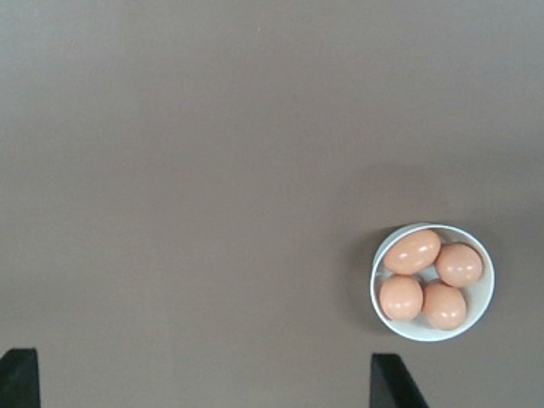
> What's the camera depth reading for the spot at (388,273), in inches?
roughly 23.3 in
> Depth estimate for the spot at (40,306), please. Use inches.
roughly 23.7 in
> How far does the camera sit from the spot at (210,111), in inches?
roughly 21.8 in
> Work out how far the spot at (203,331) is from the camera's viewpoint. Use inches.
roughly 24.1 in
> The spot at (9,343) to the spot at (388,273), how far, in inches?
roughly 16.2 in
